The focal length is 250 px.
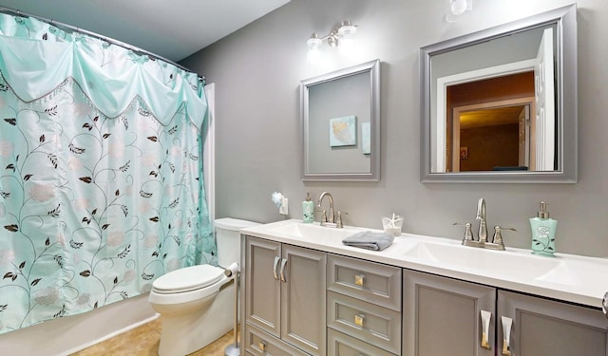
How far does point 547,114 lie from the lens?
1.07 metres

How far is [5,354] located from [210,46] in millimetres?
2706

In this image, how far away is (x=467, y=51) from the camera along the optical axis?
1.25 metres

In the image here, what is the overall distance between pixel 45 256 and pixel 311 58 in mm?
2102

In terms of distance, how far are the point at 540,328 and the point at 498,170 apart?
0.68m

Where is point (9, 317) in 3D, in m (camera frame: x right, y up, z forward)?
(-1.71, -0.81, 1.48)

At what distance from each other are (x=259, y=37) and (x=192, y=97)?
0.83 m

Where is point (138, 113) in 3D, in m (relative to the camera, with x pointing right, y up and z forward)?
(-1.31, 0.51, 2.00)

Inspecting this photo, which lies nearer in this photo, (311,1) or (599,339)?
(599,339)

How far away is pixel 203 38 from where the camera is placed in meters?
2.41

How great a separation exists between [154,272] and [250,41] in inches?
83.1

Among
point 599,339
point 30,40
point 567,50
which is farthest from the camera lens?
point 30,40

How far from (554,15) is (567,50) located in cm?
16

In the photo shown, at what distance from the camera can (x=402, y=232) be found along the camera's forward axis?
1421 millimetres

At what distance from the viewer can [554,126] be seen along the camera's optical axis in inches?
41.4

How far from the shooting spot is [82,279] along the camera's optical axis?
5.64 feet

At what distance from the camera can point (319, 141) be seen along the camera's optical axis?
5.83 feet

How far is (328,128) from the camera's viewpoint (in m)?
1.74

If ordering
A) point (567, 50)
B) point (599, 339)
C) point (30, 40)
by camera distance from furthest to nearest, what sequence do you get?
point (30, 40), point (567, 50), point (599, 339)

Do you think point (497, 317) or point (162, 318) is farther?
point (162, 318)

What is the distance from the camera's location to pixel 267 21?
80.2 inches

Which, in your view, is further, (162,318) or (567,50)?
(162,318)

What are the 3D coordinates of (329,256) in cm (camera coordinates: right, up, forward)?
(12, -37, 119)
